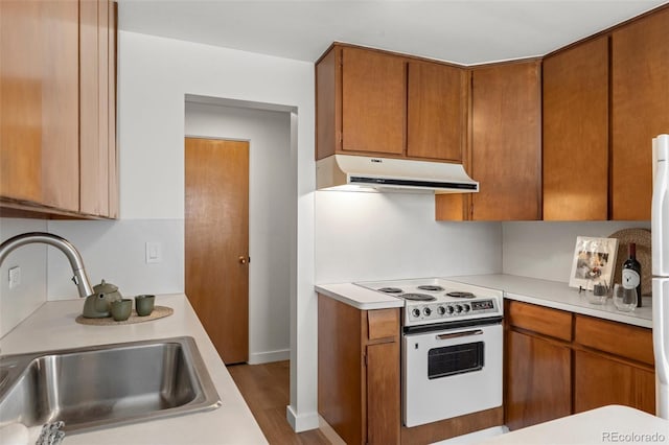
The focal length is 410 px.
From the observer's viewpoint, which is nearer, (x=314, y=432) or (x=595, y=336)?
(x=595, y=336)

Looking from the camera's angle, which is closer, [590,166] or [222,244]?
[590,166]

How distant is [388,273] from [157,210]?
1.62m

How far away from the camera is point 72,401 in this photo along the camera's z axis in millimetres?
1240

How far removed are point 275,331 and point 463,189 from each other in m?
2.35

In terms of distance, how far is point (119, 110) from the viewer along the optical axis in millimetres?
2283

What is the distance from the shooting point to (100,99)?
1.29 m

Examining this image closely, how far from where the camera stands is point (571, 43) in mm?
2514

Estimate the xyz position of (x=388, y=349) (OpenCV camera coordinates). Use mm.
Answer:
(296, 698, 2260)

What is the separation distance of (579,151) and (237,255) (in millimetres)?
2883

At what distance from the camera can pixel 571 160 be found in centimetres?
255

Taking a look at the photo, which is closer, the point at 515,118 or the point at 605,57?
the point at 605,57

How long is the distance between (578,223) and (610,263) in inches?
20.4

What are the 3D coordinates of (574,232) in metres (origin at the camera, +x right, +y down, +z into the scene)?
(1.67, 0.07, 2.87)

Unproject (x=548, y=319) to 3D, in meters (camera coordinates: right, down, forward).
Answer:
(1.21, 0.55, 2.33)

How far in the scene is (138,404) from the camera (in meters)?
1.28

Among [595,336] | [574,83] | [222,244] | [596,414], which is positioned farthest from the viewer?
[222,244]

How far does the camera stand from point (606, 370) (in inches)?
80.1

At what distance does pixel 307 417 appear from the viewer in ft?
8.95

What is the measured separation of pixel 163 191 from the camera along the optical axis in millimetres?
2395

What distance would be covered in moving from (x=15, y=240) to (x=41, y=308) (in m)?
1.33

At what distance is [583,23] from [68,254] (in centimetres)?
264

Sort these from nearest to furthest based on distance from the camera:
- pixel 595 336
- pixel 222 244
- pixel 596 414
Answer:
1. pixel 596 414
2. pixel 595 336
3. pixel 222 244
